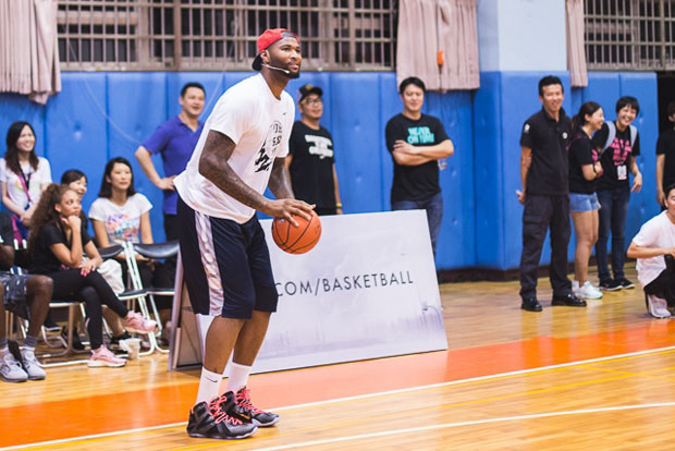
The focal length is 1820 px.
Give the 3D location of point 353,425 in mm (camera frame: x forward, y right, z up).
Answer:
(8800, 76, -964)

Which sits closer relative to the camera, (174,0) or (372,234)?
(372,234)

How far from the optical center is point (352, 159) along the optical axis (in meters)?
19.3

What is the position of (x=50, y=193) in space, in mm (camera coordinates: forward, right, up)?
(12848, -2020, 226)

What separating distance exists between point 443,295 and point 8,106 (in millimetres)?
5085

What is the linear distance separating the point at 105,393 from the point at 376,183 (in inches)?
361

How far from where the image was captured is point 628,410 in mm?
8977

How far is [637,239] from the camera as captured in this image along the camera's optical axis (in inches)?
575

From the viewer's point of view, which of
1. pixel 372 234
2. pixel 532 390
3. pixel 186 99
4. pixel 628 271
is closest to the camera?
pixel 532 390

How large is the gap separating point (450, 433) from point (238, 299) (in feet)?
3.80

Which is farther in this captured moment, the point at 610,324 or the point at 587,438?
the point at 610,324

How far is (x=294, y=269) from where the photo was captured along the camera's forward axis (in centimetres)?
1195

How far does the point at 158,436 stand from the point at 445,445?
1470 millimetres

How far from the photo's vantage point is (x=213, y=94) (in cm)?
1788

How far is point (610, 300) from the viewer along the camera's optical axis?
1693cm

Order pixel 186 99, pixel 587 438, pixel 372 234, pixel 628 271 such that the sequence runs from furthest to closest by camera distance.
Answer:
pixel 628 271 > pixel 186 99 > pixel 372 234 > pixel 587 438

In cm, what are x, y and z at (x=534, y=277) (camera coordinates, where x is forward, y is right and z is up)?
(1597, 172, -45)

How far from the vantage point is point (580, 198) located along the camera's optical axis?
17088 mm

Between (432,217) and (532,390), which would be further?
(432,217)

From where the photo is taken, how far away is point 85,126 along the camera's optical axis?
1676cm

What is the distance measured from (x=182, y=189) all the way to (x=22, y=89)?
7.61m

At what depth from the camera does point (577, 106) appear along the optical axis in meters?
21.5

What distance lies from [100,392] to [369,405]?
74.7 inches
